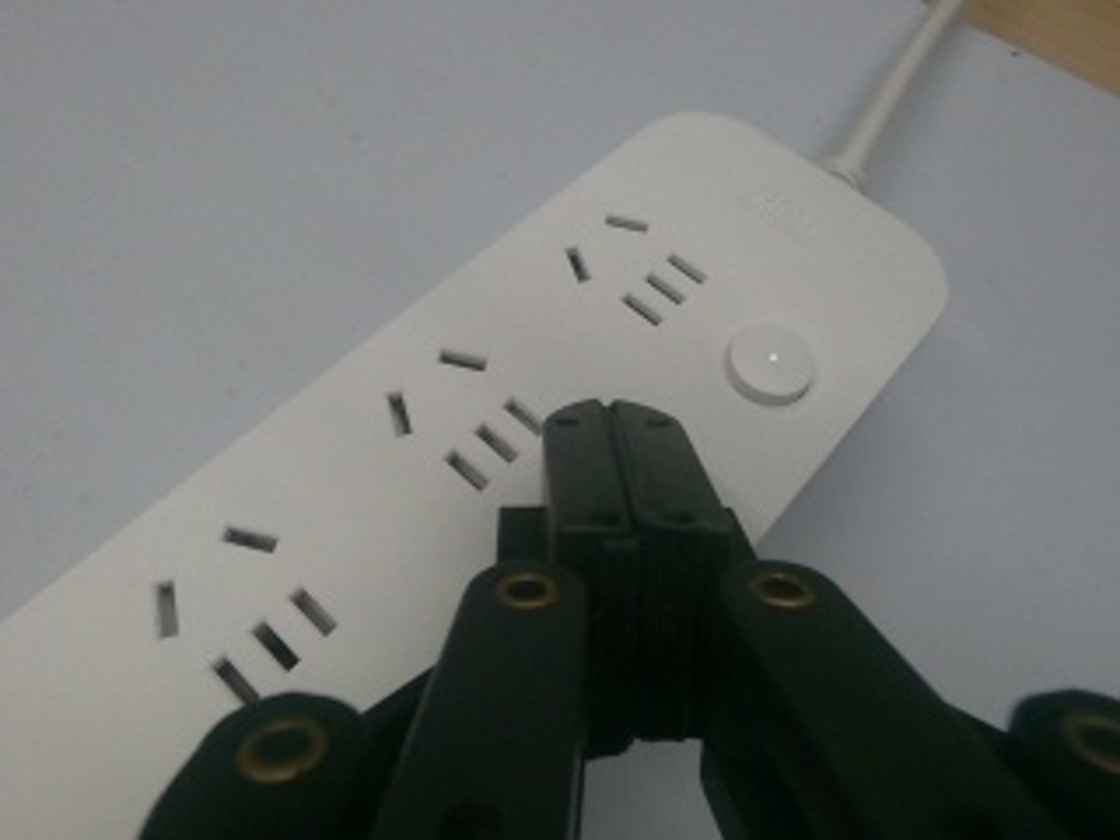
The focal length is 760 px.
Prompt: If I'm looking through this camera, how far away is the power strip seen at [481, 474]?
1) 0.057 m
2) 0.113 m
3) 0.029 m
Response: 2) 0.113 m

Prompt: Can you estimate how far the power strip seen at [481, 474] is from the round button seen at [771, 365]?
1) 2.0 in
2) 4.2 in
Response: 1) 2.0 in

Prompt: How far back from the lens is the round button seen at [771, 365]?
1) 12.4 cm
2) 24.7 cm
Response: 1) 12.4 cm

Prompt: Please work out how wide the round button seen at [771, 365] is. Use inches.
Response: 0.6 in.

